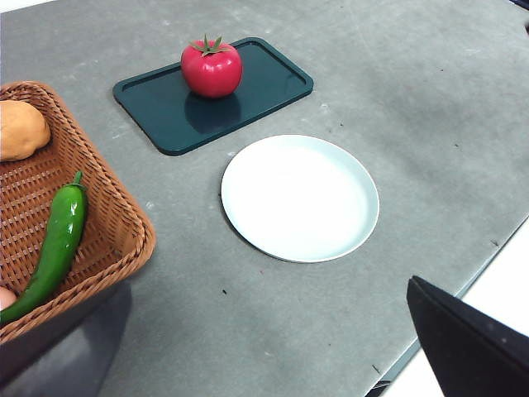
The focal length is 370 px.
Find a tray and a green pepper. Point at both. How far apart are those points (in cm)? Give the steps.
Tray: pixel (166, 116), depth: about 51.4 cm
Green pepper: pixel (58, 240), depth: about 35.2 cm
Gap across the image: about 16.2 cm
Depth gap = 51.4 - 35.2 = 16.2 cm
Total distance = sqrt(gap across the image^2 + depth gap^2) = sqrt(16.2^2 + 16.2^2) = 22.9 cm
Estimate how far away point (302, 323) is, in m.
0.367
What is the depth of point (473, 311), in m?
0.096
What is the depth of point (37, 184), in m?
0.418
